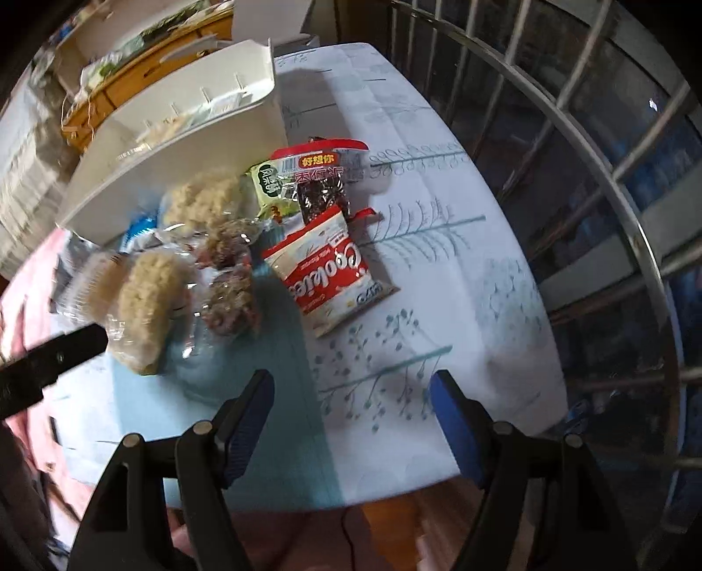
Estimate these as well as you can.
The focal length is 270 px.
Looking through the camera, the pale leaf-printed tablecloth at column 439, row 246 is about 22.4 centimeters away.
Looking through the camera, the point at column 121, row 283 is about 18.4 centimeters away.
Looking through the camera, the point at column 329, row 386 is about 19.9 centimeters away.
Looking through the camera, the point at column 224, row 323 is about 18.0 centimeters away.
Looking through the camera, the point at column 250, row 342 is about 21.1 centimeters away.
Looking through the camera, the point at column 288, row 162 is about 21.3 centimeters away.
